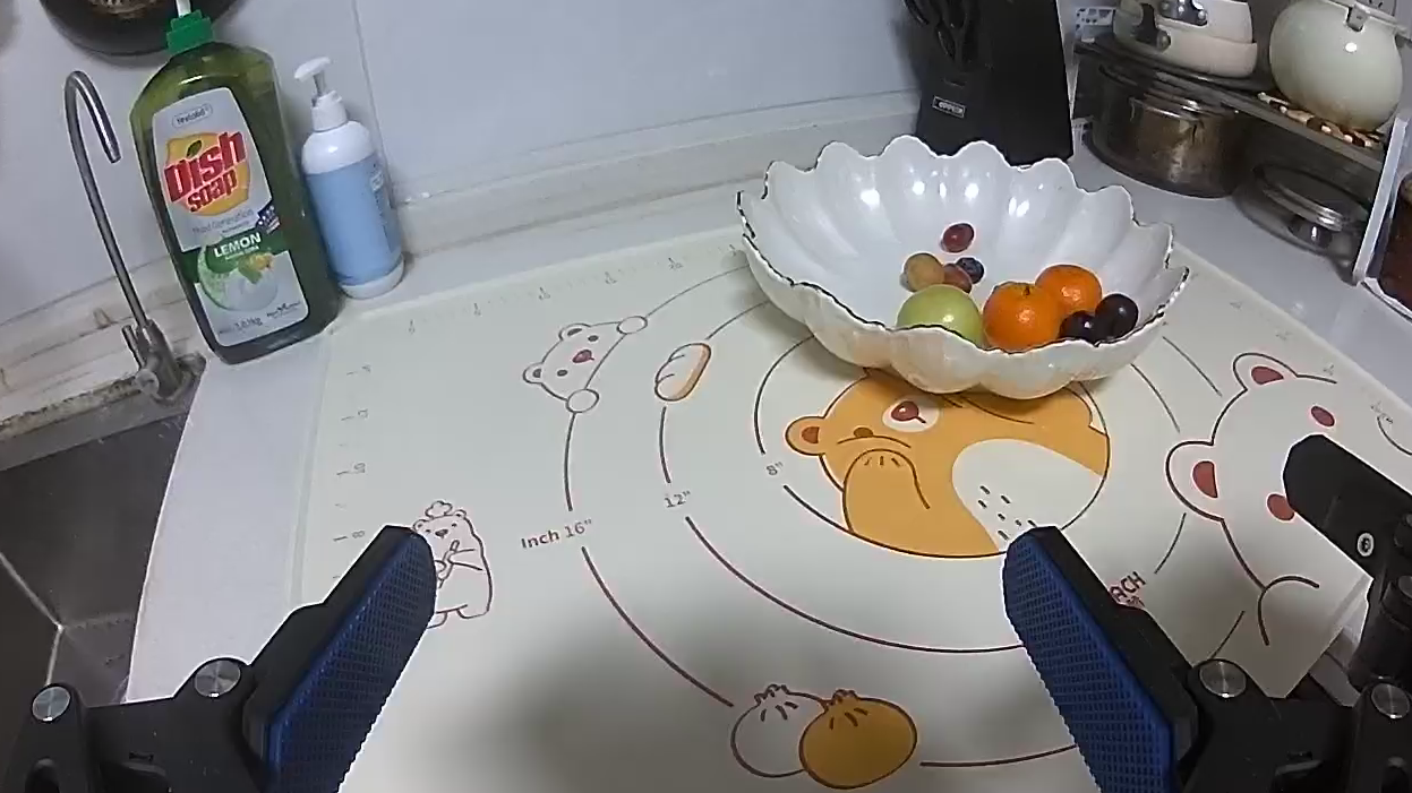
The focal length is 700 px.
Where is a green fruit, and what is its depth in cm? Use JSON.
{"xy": [950, 308], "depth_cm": 35.8}
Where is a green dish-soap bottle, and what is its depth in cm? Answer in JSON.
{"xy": [227, 190], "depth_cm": 37.1}
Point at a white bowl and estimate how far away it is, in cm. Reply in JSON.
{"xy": [830, 236], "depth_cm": 49.7}
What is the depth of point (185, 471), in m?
0.338
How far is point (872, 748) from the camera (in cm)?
21.4
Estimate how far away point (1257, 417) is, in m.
0.334
